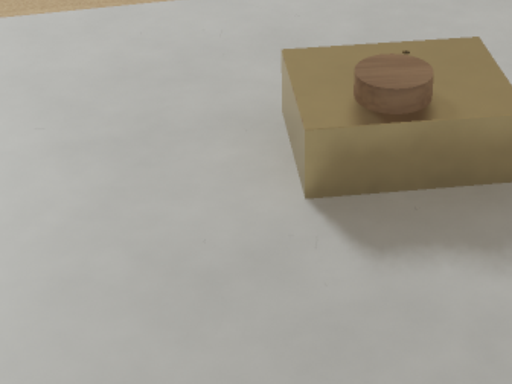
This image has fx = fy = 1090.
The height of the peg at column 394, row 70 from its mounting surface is 16 mm.
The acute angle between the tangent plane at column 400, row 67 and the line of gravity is 90°.
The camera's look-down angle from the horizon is 32°.
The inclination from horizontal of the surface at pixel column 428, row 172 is 90°.
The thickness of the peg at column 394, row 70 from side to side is 46 mm.
